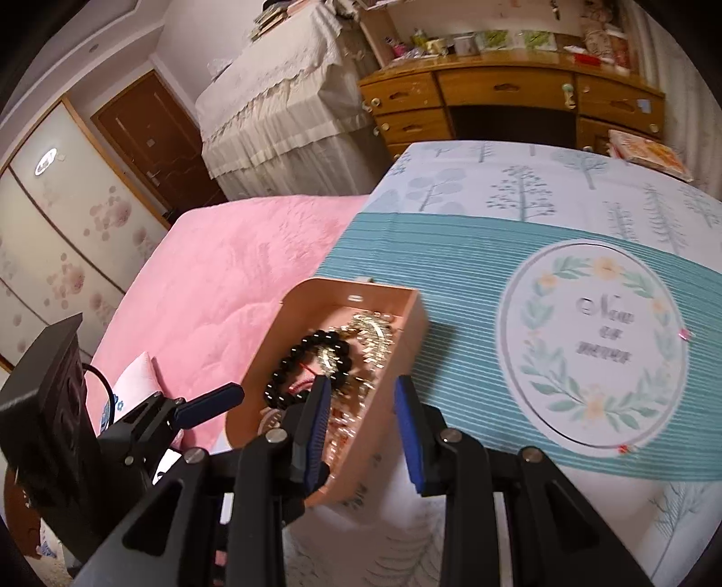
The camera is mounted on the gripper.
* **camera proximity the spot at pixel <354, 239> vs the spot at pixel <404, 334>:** the spot at pixel <404, 334>
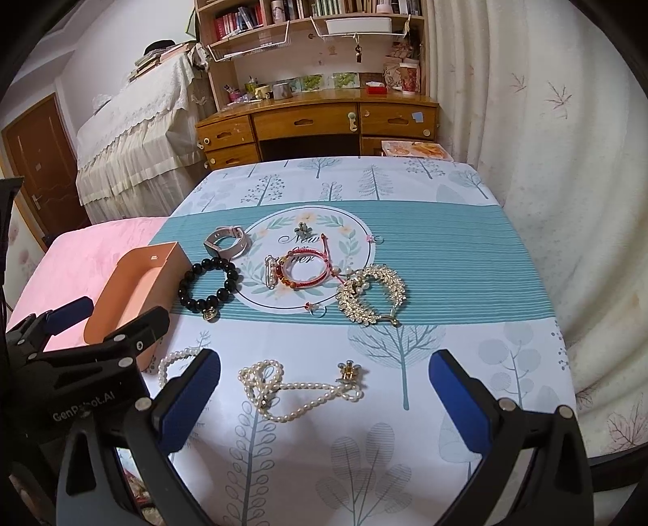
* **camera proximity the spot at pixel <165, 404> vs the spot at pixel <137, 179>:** the spot at pixel <165, 404>
